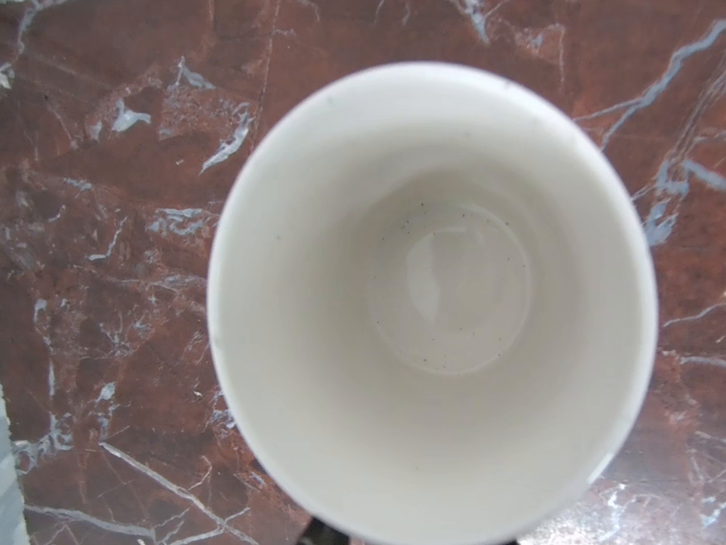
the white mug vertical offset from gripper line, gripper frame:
Up by 2.3 cm
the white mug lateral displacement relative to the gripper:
Right by 1.2 cm
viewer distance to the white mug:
13.7 cm
